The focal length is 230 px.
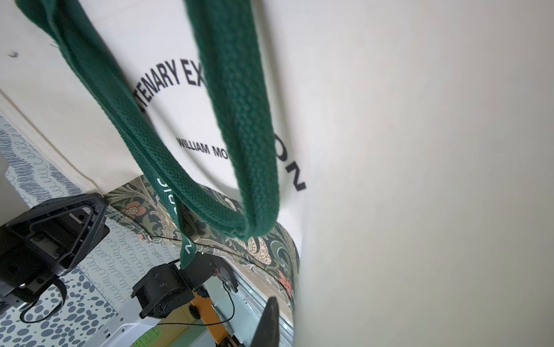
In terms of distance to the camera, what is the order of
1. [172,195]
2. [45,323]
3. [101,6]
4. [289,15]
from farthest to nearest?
1. [45,323]
2. [172,195]
3. [101,6]
4. [289,15]

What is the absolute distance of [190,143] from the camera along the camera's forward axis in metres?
0.15

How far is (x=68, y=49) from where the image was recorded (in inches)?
5.54

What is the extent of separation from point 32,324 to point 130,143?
0.75 m

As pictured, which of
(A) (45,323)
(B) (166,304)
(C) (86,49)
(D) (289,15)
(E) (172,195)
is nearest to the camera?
(D) (289,15)

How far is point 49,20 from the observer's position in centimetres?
13.5

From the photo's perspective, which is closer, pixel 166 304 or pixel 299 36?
pixel 299 36

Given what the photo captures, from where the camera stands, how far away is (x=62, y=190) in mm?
574

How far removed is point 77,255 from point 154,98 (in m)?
0.20

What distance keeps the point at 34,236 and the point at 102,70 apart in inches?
7.27

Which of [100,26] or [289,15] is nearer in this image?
[289,15]

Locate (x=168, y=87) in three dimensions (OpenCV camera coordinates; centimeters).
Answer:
(-6.0, -4.5, 13.0)

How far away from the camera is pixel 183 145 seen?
0.16m

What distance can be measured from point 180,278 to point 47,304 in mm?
413

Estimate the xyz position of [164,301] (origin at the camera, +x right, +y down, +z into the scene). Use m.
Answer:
(-0.219, 0.232, 0.443)

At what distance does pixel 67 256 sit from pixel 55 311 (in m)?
0.57

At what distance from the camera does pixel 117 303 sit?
709 millimetres

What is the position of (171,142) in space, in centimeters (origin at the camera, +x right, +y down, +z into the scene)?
(-7.5, -2.0, 16.5)

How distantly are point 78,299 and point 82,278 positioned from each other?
0.188ft

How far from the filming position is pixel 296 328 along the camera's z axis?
4.99 inches

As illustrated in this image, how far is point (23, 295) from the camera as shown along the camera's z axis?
0.21m

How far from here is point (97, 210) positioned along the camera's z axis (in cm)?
23.7

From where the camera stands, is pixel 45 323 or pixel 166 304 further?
pixel 45 323
